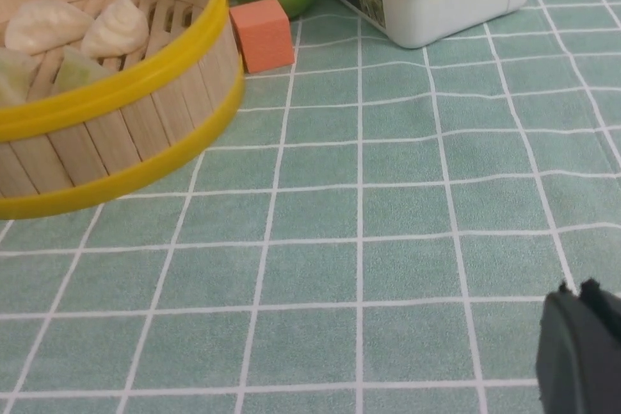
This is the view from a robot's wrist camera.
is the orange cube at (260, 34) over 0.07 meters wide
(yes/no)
no

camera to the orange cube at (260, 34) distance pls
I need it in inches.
15.7 inches

